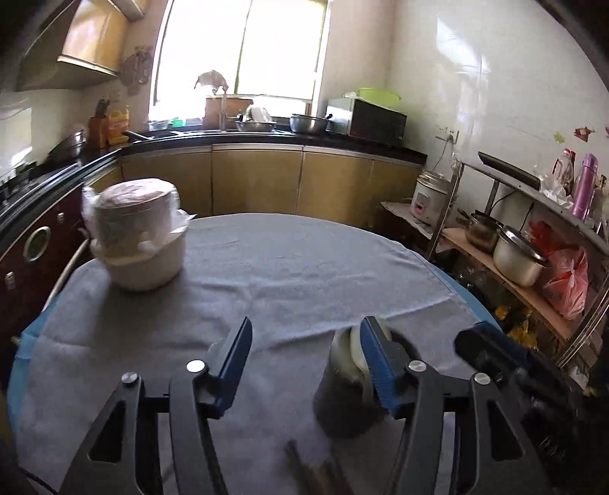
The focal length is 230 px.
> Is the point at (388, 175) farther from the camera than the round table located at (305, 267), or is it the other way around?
The point at (388, 175)
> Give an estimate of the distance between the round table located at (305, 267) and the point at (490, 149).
1.247 meters
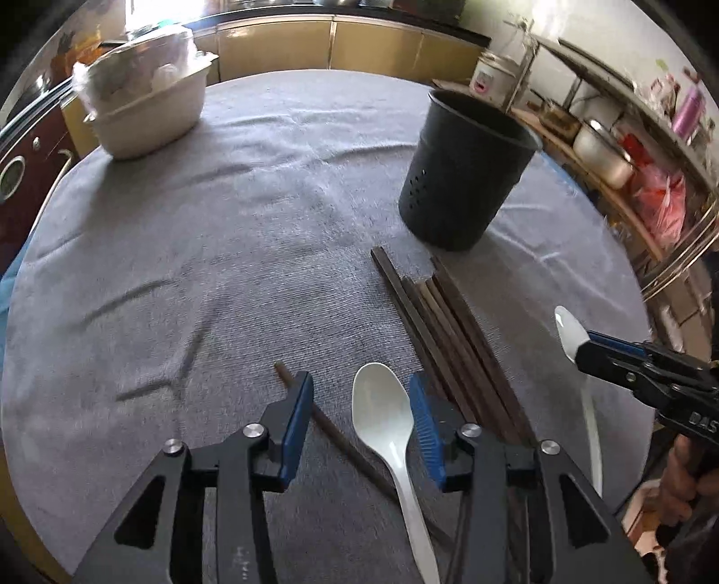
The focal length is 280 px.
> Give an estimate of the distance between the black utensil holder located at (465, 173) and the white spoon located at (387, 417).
0.146 meters
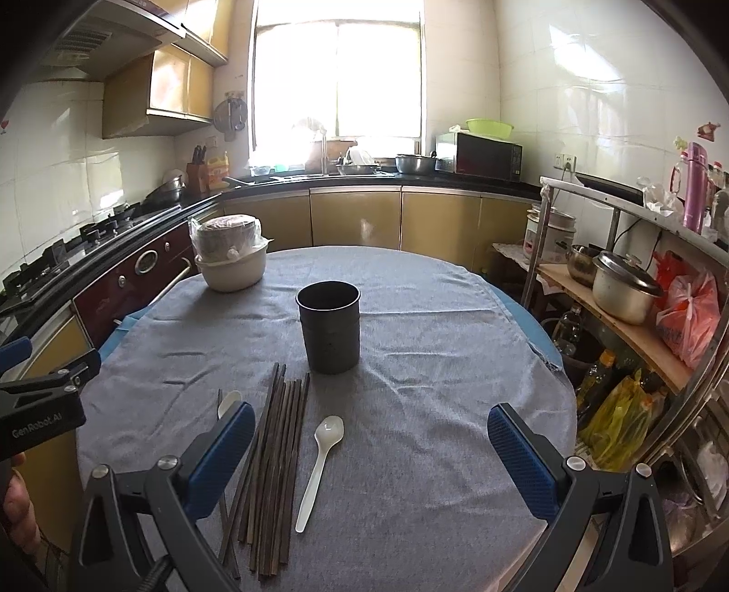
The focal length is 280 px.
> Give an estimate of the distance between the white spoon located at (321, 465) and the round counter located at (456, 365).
0.233 meters
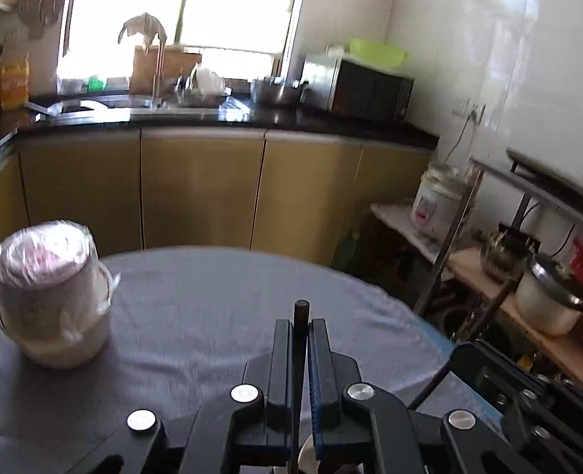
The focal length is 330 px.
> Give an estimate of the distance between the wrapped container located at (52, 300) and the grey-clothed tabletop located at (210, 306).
0.272 meters
